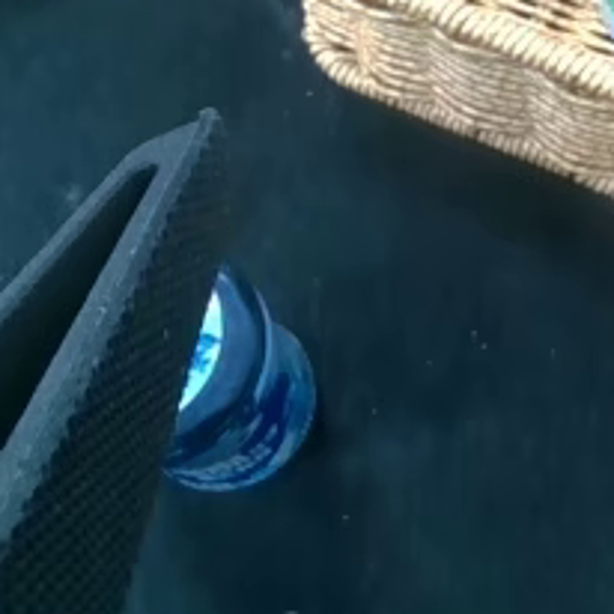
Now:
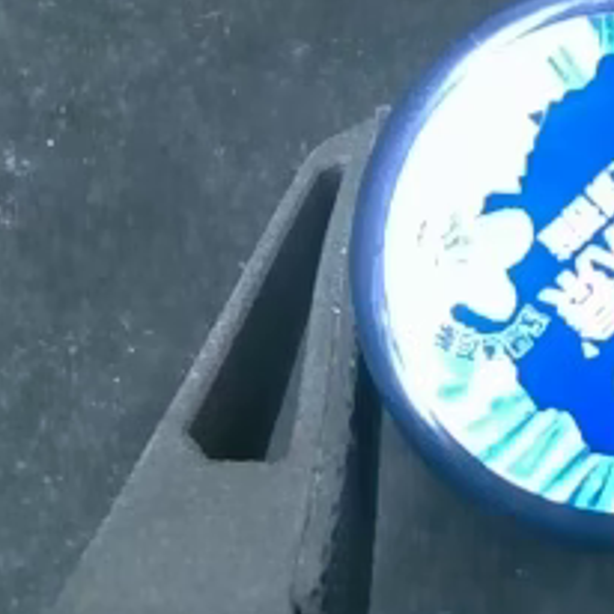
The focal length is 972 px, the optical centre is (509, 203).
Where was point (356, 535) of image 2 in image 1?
on the gripper
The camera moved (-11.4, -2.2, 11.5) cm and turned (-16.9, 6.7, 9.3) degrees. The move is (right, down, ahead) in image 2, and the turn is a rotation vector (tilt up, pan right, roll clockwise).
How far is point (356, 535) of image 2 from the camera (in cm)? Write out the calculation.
Match in image 1: it moves with the camera, so can't triangulate
Depth ≈ 8.6 cm
